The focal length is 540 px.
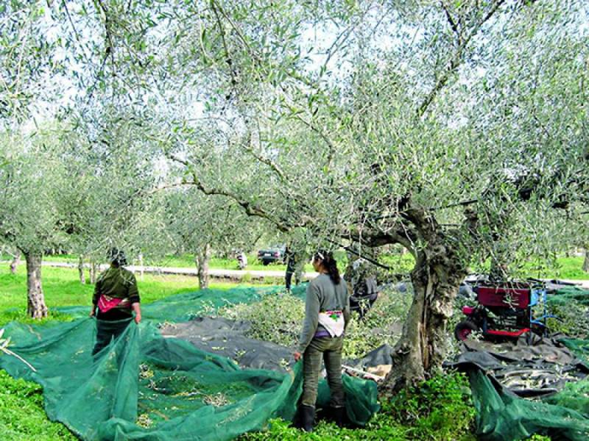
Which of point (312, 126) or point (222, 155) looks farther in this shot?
point (222, 155)

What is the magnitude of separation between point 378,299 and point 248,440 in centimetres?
772

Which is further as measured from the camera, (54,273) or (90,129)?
(54,273)

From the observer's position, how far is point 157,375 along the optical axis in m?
7.45

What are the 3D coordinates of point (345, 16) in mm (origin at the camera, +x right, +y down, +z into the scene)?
(533, -2129, 5672)

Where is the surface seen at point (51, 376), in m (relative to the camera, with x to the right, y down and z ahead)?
(-3.26, 2.10, 7.30)

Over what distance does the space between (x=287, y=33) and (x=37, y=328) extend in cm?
742

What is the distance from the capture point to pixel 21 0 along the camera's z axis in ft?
11.6

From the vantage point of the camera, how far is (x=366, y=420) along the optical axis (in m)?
5.89

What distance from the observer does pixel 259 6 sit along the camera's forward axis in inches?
180

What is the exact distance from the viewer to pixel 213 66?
155 inches

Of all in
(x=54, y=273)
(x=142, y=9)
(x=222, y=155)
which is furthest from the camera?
(x=54, y=273)

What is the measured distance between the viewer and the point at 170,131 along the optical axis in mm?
6184

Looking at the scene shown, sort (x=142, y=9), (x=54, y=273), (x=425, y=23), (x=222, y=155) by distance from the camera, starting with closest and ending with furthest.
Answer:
1. (x=142, y=9)
2. (x=425, y=23)
3. (x=222, y=155)
4. (x=54, y=273)

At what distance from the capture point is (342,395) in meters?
5.96

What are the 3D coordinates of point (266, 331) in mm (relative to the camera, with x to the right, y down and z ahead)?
(-547, 2211, 10789)

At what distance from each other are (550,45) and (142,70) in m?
3.99

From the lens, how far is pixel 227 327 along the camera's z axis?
11383 mm

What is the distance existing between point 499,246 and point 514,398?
1.71 m

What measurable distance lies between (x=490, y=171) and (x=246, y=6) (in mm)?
2644

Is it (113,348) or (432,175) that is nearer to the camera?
(432,175)

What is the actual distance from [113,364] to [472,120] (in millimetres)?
4900

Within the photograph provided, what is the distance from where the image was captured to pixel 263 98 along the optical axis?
16.5ft
